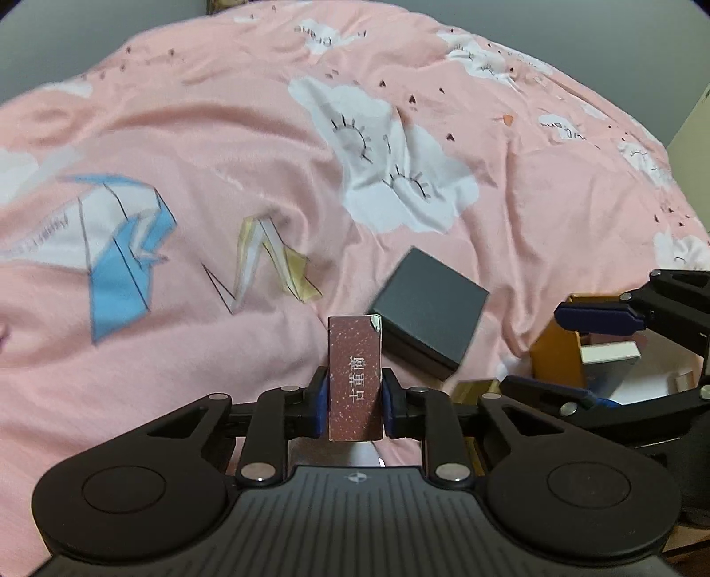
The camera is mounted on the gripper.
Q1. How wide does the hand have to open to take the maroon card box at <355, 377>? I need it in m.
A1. 0.022 m

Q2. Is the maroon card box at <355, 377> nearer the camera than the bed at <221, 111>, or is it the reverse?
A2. the maroon card box

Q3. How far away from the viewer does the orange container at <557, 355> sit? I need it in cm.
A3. 22.3 cm

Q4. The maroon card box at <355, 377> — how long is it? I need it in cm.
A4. 5.3 cm

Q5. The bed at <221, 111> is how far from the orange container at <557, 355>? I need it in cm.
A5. 35.3 cm

